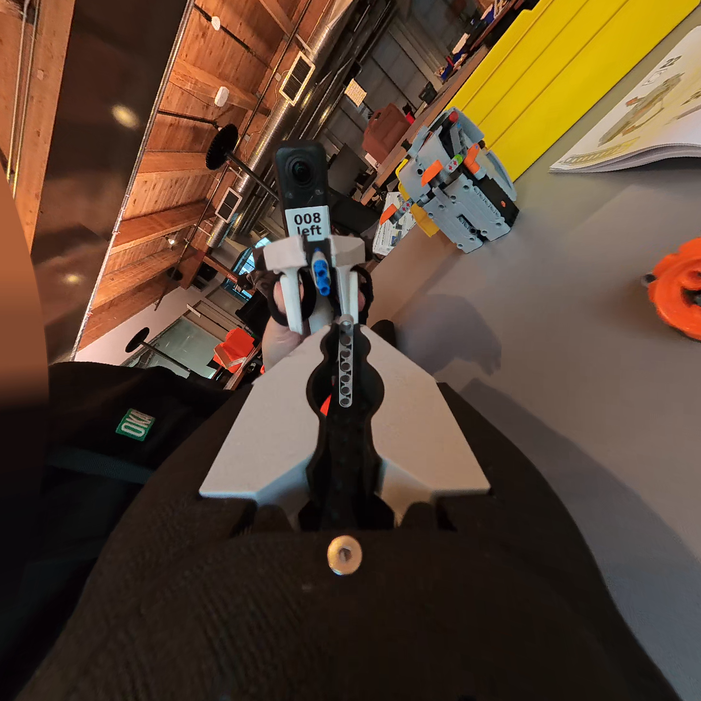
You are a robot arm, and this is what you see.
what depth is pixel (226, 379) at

403.2 cm

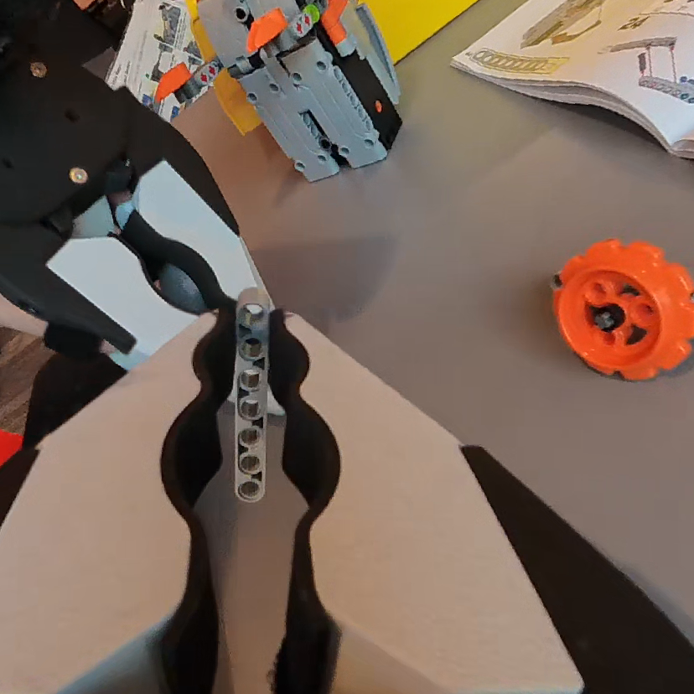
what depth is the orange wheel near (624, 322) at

20.3 cm

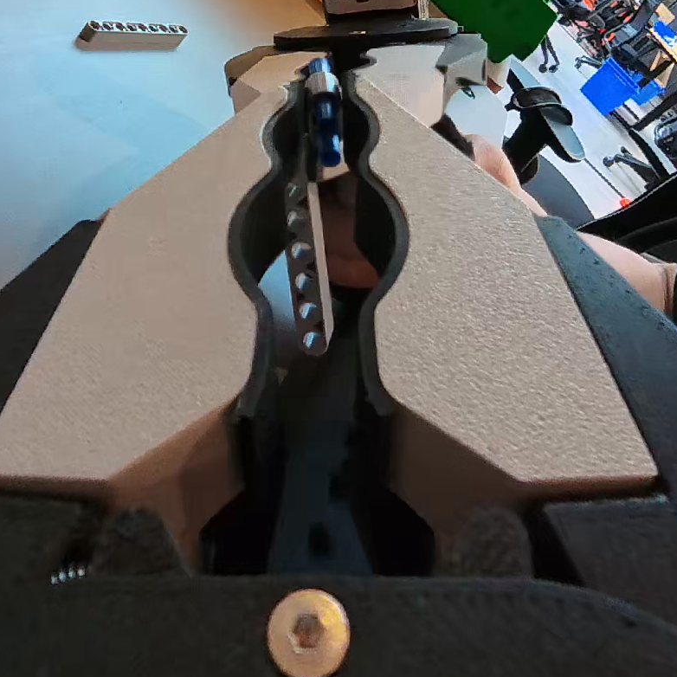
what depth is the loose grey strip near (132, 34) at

32.0 cm

